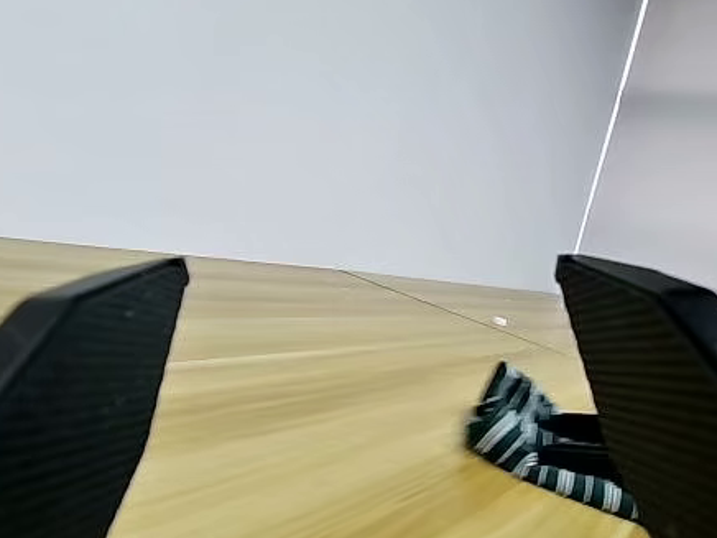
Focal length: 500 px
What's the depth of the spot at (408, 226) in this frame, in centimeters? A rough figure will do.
approximately 113 cm
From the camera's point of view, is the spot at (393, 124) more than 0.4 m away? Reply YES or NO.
YES
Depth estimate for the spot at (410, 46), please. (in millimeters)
approximately 991 mm
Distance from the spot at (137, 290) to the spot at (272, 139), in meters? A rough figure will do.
approximately 0.80 m
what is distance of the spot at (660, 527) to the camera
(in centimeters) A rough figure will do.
approximately 7 cm
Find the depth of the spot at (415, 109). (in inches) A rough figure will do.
approximately 41 in
